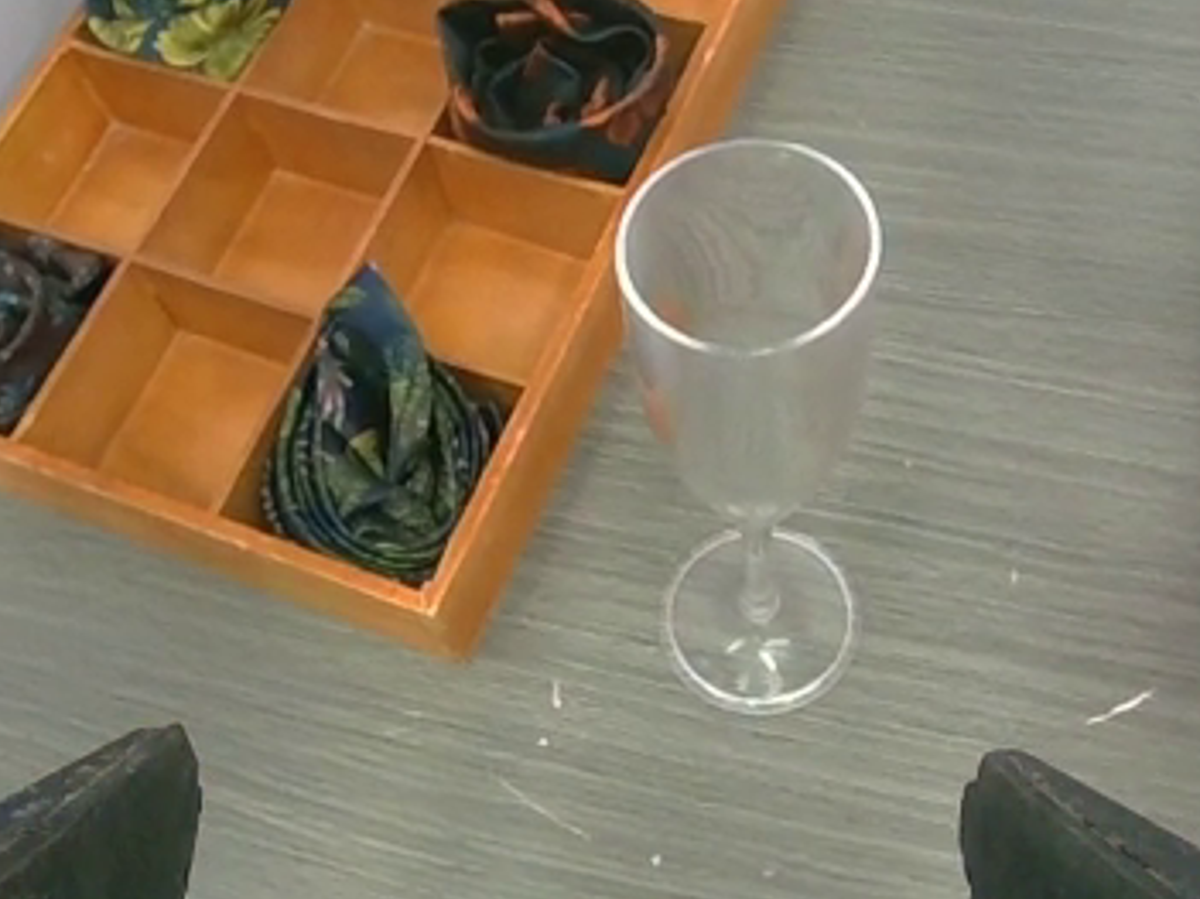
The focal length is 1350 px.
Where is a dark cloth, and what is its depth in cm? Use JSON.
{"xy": [562, 76], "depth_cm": 49.2}
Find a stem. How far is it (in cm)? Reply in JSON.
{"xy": [757, 599], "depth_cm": 46.2}
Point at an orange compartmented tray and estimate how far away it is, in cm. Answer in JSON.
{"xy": [241, 196], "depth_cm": 54.3}
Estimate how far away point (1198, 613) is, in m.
0.446
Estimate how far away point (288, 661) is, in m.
0.480
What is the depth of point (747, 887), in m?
0.431
